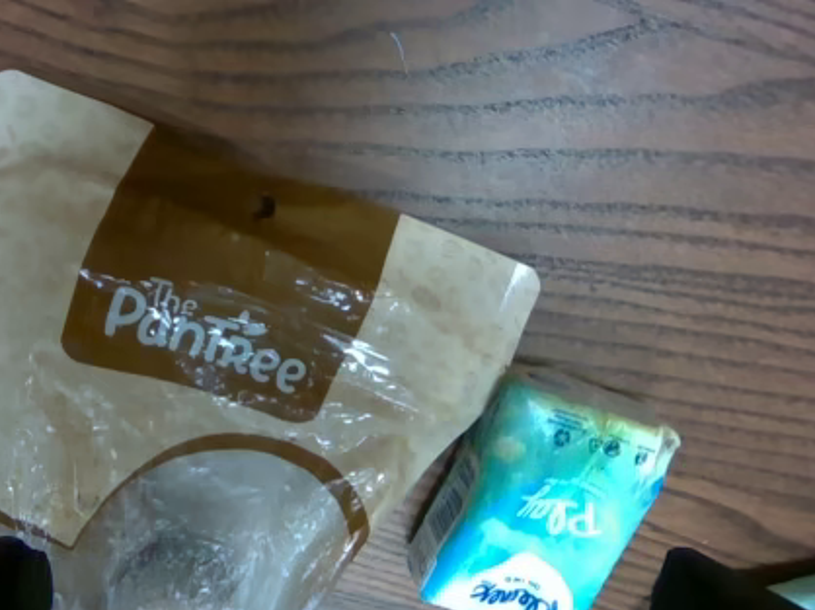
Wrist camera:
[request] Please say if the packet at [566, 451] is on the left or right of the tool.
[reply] From what I can see, right.
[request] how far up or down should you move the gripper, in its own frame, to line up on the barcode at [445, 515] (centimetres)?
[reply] You'd move 5.6 cm down.
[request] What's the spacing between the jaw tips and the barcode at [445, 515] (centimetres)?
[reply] Looks like 10.1 cm.
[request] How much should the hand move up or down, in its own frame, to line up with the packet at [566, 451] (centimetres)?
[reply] It's 2.7 cm down.
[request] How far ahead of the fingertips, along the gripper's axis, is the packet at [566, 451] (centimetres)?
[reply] I'd say 7.1 cm.
